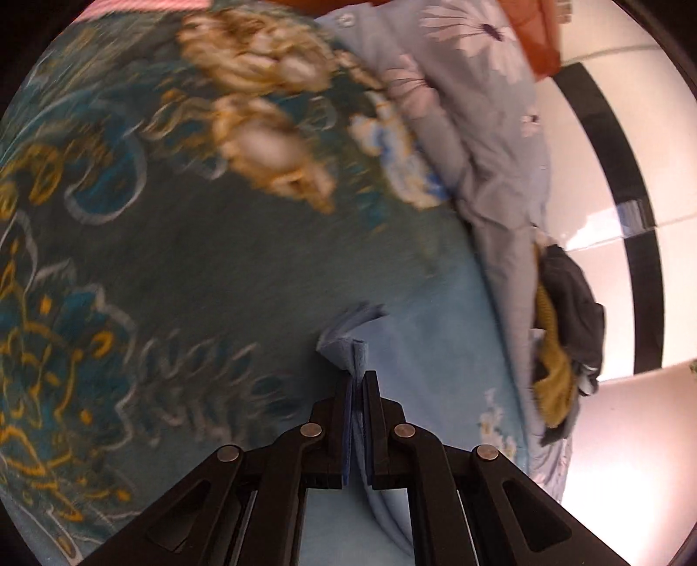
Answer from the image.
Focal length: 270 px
Depth-wise, the spot at pixel <475, 378> or the spot at pixel <559, 414>: which comes first? -> spot at pixel <475, 378>
depth of the spot at pixel <535, 317>
(Unit: millimetres) Just the number. -> 403
Judging from the image, how far is the spot at pixel <559, 414> from the spot at pixel <475, 378>, in millimetres? Just the number. -> 291
